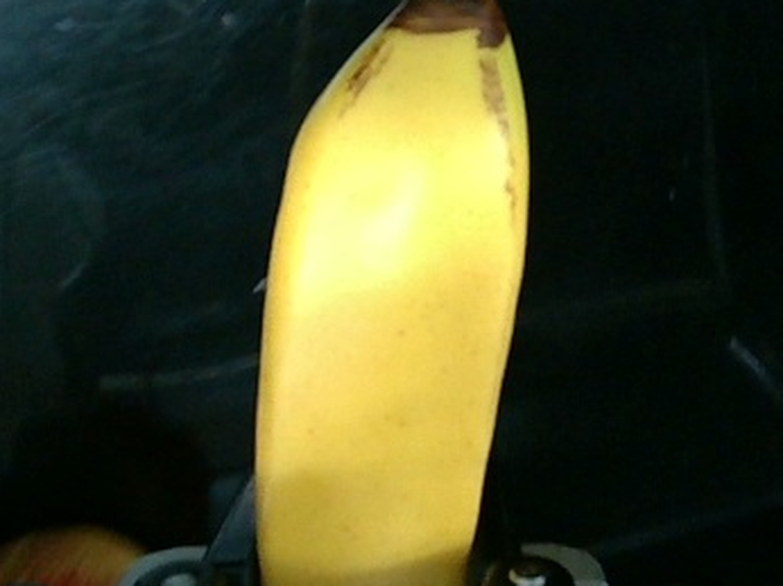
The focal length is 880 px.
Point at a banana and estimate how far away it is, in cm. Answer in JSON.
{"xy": [397, 254], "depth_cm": 10.4}
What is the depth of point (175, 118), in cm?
20.8
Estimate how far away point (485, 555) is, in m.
0.126
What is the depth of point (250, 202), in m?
0.217
